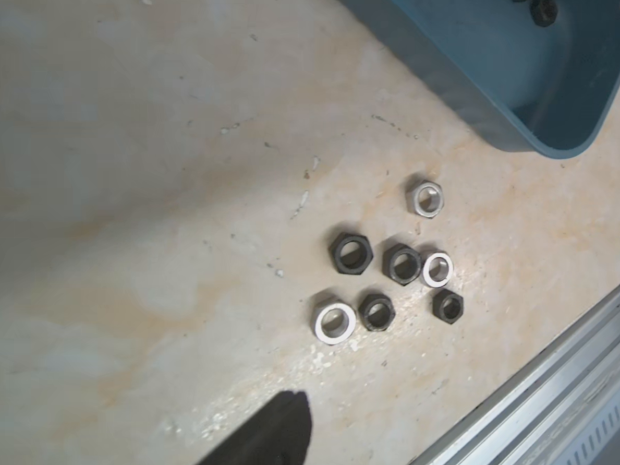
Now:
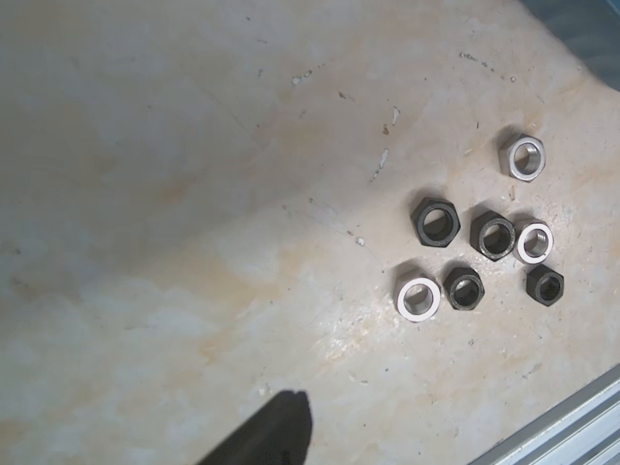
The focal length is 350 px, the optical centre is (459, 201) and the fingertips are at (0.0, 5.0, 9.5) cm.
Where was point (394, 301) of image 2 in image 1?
[311, 327]
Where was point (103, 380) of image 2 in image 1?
out of view
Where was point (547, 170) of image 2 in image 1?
[446, 209]
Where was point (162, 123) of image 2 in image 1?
[84, 166]
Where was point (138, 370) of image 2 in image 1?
[20, 418]
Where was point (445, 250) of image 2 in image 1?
[359, 277]
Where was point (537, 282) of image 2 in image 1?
[441, 303]
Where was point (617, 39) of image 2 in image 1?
[489, 112]
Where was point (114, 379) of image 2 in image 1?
out of view
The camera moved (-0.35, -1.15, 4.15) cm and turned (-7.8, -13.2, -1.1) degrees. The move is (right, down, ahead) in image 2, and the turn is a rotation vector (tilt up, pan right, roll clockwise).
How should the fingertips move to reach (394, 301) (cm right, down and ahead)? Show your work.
Match in image 1: (311, 327)
Lens distortion: small
Corrected for the turn = (311, 327) rotated by (7.8, 13.2, 1.1) degrees = (401, 267)
Disparity in y = 267 - 301 = -34 px
Pixels from centre = 267 - 201 = 66 px
Depth = (focal length × move down - pixels from centre × move ahead) / disparity = (350 × (-1.15) - 66 × 4.15) / (-34) = (-402.5 - 273.9) / (-34) = -676.4 / (-34) = 19.9 cm
Right of the camera ≈ -3.7 cm
Down from the camera ≈ 5.3 cm
Offset = (right, down, depth) - fingertips = (-3.7, 5.3, 19.9) - (0.0, 5.0, 9.5) = (-3.7, 0.3, 10.4) cm
Would closing now pinch that exact spot? no
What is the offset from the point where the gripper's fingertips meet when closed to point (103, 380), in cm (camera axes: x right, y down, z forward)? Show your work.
Match in image 1: out of view, so can't triangulate
Estimated depth ≈ 15.9 cm
Right of the camera ≈ -16.3 cm
Down from the camera ≈ 7.6 cm
Offset = (right, down, depth) - fingertips = (-16.3, 7.6, 15.9) - (0.0, 5.0, 9.5) = (-16.3, 2.6, 6.4) cm
Would closing now pinch that exact spot? no
